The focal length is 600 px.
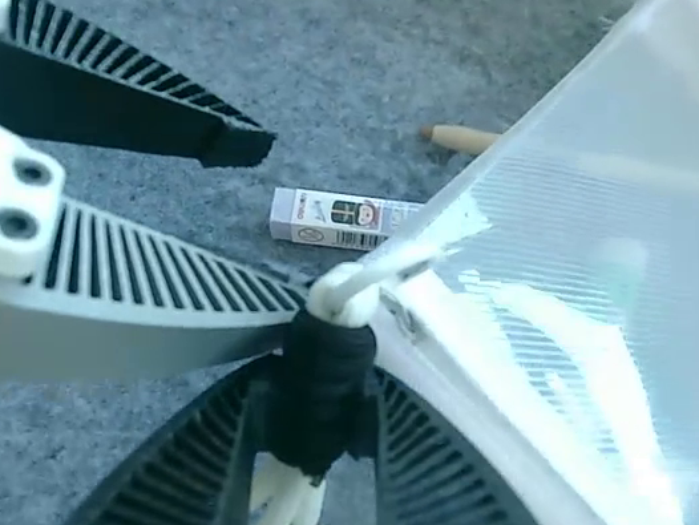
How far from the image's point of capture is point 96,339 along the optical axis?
0.09m

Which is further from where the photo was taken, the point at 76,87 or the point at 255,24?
the point at 255,24

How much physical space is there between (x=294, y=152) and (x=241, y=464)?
0.606 ft

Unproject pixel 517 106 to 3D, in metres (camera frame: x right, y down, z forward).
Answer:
(0.079, -0.073, 0.282)

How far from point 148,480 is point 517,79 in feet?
0.86

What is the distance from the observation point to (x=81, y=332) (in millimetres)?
89

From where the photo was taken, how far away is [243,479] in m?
0.10

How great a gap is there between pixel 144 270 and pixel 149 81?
4.9 cm

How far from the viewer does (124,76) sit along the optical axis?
0.404 feet

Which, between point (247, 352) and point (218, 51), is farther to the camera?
point (218, 51)

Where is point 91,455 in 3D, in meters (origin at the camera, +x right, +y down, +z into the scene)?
(-0.084, 0.063, 0.196)

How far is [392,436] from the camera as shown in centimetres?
9.9

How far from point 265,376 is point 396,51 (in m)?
0.23

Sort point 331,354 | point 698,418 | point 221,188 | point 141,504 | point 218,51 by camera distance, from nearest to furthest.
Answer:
point 141,504, point 331,354, point 698,418, point 221,188, point 218,51

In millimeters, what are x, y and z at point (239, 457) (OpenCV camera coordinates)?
(-18, 32, 98)

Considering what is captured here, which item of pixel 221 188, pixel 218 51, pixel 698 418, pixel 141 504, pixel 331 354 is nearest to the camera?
pixel 141 504

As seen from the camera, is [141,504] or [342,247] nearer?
[141,504]

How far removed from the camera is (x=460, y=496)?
8.6 cm

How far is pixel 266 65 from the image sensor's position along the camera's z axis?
0.951 feet

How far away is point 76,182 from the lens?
9.86 inches

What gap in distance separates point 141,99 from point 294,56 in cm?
18.2

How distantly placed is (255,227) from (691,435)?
17.4cm

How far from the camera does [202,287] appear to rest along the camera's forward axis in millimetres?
108
